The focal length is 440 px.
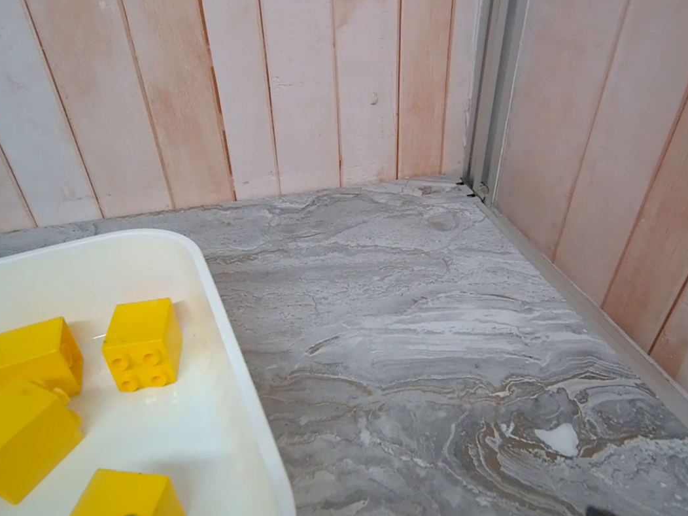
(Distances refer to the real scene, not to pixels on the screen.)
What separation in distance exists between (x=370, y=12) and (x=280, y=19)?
0.086 m

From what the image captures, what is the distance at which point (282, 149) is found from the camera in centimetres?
48.1

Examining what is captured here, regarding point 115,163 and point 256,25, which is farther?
point 115,163

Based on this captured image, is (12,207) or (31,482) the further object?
(12,207)

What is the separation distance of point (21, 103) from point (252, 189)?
0.215 meters

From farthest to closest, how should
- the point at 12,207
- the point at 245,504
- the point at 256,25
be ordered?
the point at 12,207
the point at 256,25
the point at 245,504

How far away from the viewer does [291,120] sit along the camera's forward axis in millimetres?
470

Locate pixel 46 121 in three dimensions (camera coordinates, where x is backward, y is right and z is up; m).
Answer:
(-0.427, -0.277, 0.118)

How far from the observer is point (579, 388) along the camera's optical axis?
0.816 ft

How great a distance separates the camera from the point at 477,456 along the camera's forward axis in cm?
21.7

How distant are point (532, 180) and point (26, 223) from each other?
20.48 inches

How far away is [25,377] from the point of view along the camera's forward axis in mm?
236

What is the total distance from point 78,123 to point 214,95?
0.421 feet

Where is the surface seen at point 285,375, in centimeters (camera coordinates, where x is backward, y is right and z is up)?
(-26.6, -3.6, -6.8)

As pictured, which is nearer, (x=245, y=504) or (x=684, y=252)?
(x=245, y=504)

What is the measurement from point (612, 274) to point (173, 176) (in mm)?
430

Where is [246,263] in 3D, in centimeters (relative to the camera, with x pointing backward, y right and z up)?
(-36.5, -8.0, -0.6)

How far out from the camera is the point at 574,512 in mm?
193

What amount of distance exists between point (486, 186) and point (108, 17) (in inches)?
15.89

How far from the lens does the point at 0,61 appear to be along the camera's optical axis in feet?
1.315

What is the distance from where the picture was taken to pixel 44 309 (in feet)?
0.867

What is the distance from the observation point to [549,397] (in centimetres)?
24.5

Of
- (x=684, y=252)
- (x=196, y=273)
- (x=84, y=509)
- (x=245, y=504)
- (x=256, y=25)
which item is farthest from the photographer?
(x=256, y=25)
